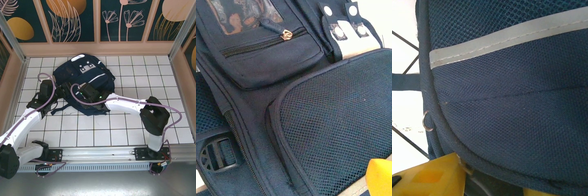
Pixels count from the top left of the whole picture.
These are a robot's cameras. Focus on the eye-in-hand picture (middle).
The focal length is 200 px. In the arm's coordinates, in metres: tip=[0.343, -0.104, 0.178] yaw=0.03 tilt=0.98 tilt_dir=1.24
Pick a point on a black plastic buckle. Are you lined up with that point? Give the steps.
Black plastic buckle: at (219, 155)
Spot straight below the gripper: (204, 177)
Gap right in the image ≈ 0.009 m
Gap up in the image ≈ 0.020 m
Image right, in the arm's axes = (cos(yaw), sin(yaw)) = (cos(0.03), sin(0.03)) = (1.000, 0.030)
Image up, in the arm's axes = (-sin(yaw), cos(yaw)) = (-0.030, 1.000)
Move = gap right · image right + gap up · image up = 0.009 · (1.000, 0.030) + 0.020 · (-0.030, 1.000) = (0.008, 0.020) m
Target = tip + move = (0.343, -0.104) + (0.008, 0.020) = (0.351, -0.084) m
Distance to move = √(0.008² + 0.020²) = 0.022 m
Lined up (within 0.02 m)? 0.022 ≥ 0.02, so no
